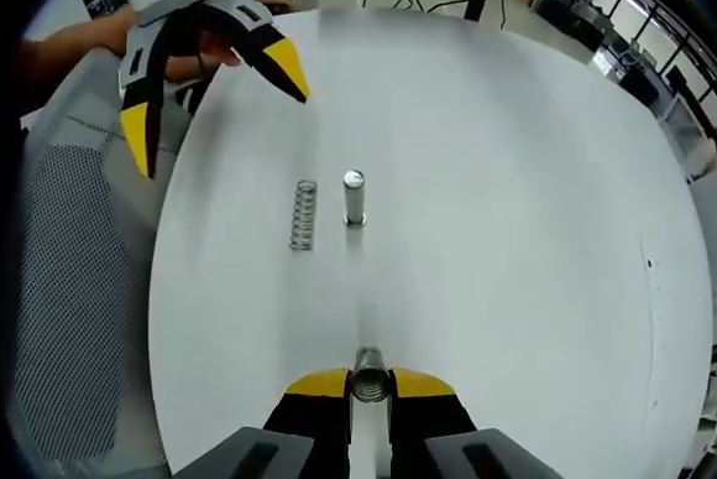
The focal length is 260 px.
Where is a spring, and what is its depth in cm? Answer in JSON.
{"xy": [303, 220], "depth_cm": 19.1}
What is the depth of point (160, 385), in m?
0.153
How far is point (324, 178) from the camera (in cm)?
20.2
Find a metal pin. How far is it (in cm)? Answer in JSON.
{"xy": [355, 218], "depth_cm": 18.1}
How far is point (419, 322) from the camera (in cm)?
17.2
